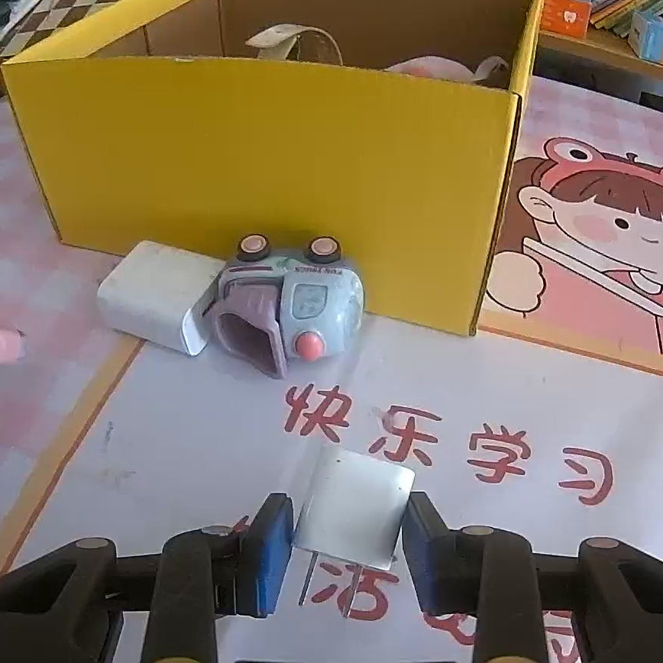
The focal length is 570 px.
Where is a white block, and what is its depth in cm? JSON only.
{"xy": [156, 295], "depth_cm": 23.5}
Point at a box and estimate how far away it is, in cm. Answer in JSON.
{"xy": [161, 140], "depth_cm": 21.9}
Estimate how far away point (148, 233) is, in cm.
26.9
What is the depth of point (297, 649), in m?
0.171
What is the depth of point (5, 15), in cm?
44.7
